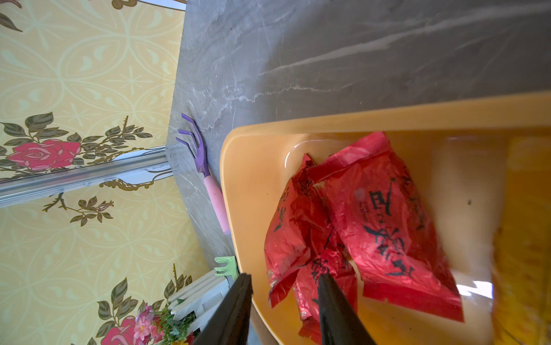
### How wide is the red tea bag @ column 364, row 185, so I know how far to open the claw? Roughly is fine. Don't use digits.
five centimetres

